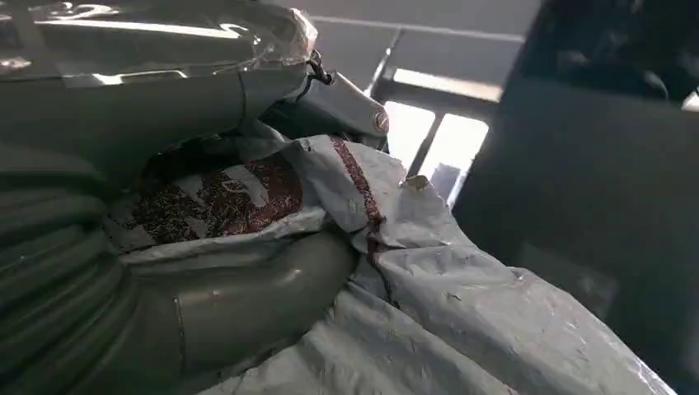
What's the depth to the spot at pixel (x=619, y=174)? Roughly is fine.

Approximately 0.21 m.

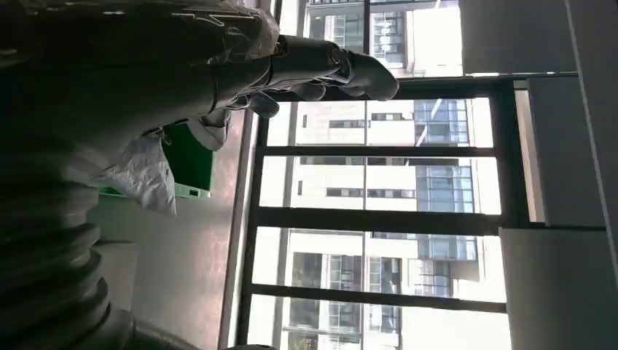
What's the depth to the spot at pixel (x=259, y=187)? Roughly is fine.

Approximately 2.76 m.

